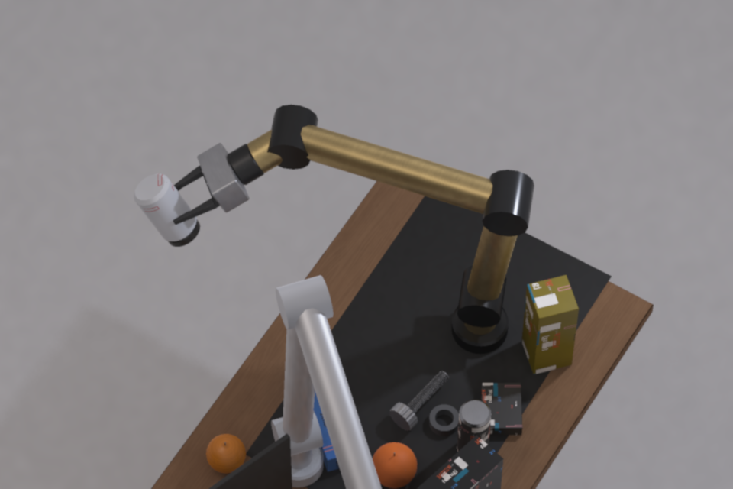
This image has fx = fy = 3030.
Is the distance from the camera to the spot at <573, 438> greater than the distance to the can at pixel <473, 422>?
[A] No
[B] Yes
Answer: [B]
Is the distance from the camera to the spot at <475, 116> greater than the distance to the spot at <435, 432>?
[A] No
[B] Yes
Answer: [B]
Is the distance from the camera to the spot at <598, 263> greater than the distance to the box at pixel <503, 407>?
[A] Yes
[B] No
Answer: [A]
Is the distance from the camera to the spot at <676, 335> greater than the distance to the spot at <406, 415>?
[A] Yes
[B] No
Answer: [A]
Depth of the bolt at pixel <408, 411> from the viewer?
[A] 1.83 meters
[B] 5.11 meters
[C] 2.58 meters
[D] 3.63 meters
Answer: [B]
The spot at <435, 432> and the box at pixel <503, 407>: distance?
[A] 0.07 meters
[B] 0.12 meters
Answer: [B]
